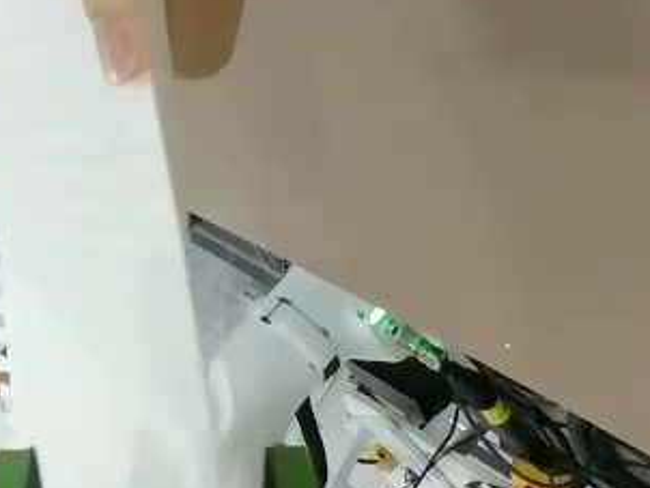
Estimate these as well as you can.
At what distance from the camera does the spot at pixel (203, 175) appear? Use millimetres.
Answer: approximately 699 mm
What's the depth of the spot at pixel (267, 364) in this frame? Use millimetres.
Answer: approximately 791 mm
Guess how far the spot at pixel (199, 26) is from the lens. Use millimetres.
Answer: approximately 143 mm
